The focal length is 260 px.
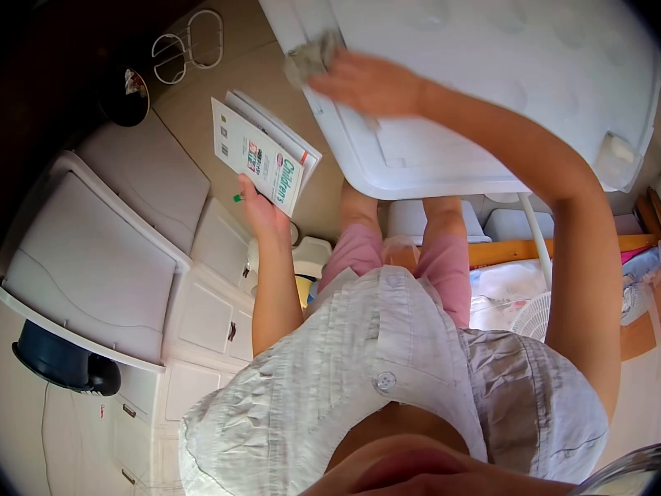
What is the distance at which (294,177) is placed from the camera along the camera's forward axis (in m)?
0.342

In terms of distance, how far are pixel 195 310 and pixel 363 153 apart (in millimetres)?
1033

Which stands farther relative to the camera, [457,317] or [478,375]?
[457,317]

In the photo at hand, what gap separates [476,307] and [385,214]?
1.958 ft

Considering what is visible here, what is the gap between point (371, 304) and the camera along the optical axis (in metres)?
0.202

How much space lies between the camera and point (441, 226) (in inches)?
22.13

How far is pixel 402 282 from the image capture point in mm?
210

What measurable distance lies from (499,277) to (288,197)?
2.644ft

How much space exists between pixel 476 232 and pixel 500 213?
272 mm

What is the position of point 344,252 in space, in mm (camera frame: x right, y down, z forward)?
(32, 11, 587)

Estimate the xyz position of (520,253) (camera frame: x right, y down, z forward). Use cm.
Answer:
(74.7, 1.4, 79.3)

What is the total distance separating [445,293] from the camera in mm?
479

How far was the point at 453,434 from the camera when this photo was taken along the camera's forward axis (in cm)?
10.3

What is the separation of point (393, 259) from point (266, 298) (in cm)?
57.8

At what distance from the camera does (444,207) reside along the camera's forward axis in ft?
1.925

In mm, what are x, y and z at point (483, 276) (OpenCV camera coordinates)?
(539, 95, 777)

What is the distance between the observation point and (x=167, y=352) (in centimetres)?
86.6

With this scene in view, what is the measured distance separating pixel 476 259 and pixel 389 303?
842mm

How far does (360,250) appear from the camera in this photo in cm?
58.3
